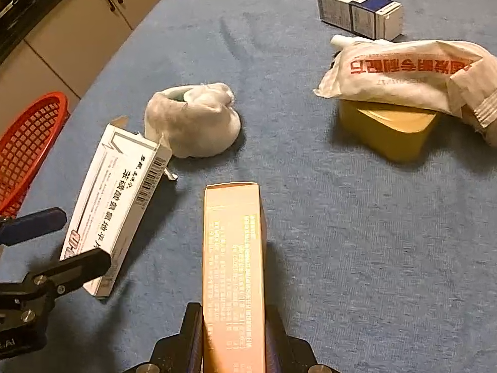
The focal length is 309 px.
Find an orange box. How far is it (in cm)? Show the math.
Position in the image: (234, 287)
Edges: (202, 309), (264, 308)
Size in the image = sqrt((264 - 202)^2 + (309 - 308)^2) = 62 px
Physical size: about 2.3 cm
Distance from the camera = focal length * physical size / size in the image = 309 * 2.3 / 62 = 11.5 cm
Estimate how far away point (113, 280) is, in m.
0.20
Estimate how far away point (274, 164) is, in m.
0.20
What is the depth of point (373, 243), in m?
0.16
